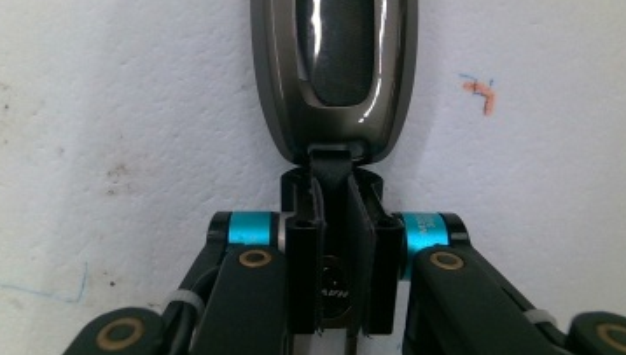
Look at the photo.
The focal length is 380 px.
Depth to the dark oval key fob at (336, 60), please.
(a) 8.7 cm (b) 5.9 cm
(a) 8.7 cm
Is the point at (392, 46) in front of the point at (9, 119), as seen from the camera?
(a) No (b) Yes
(b) Yes
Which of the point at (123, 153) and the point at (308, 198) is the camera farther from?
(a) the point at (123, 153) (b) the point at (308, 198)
(a) the point at (123, 153)
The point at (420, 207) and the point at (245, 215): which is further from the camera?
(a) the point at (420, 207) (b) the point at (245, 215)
(a) the point at (420, 207)
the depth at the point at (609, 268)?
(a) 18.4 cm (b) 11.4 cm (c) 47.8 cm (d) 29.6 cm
(b) 11.4 cm
